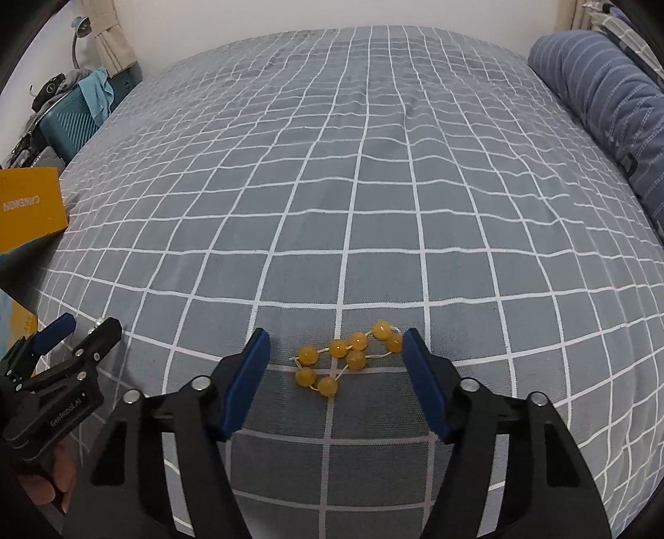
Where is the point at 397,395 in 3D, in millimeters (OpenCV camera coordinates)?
(29, 62, 113)

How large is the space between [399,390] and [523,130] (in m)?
0.401

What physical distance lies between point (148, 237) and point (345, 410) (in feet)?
0.720

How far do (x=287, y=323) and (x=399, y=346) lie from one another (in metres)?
0.062

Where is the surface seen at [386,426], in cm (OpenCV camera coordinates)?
(2.3, 7.5, 10.4)

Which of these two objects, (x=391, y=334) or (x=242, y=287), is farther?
(x=242, y=287)

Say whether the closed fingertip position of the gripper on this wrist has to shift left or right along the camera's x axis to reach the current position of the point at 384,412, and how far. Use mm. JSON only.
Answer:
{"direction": "right", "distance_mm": 21}

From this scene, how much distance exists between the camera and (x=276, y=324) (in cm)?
13.9

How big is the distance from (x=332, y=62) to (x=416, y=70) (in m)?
0.186

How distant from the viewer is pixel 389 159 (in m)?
0.221

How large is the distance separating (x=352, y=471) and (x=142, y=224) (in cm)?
27.0

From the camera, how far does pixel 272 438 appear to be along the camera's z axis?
10.4 cm

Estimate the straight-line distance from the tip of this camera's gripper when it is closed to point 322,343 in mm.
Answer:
10

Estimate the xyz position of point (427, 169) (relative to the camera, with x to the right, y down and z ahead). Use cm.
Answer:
(8.1, -9.3, 21.2)

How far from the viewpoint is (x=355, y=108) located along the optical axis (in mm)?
293

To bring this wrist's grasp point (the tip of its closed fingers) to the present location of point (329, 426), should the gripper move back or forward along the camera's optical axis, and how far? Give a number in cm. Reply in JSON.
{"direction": "back", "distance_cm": 2.3}

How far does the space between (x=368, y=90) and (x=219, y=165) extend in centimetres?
26.3

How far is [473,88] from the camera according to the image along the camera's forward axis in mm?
354

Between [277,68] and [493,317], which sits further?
[277,68]

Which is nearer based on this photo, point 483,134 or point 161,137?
point 483,134

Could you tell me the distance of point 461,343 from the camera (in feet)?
0.406

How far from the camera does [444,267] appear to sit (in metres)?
0.152

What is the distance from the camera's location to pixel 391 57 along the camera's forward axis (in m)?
0.427

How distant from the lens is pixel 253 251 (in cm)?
16.9

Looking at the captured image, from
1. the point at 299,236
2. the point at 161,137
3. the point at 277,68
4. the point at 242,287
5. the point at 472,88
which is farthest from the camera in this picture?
the point at 277,68

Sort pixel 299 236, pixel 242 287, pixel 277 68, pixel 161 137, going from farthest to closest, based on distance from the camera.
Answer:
1. pixel 277 68
2. pixel 161 137
3. pixel 299 236
4. pixel 242 287

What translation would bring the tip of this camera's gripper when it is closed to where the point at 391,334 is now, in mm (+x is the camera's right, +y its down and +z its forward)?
(27, -2, 0)
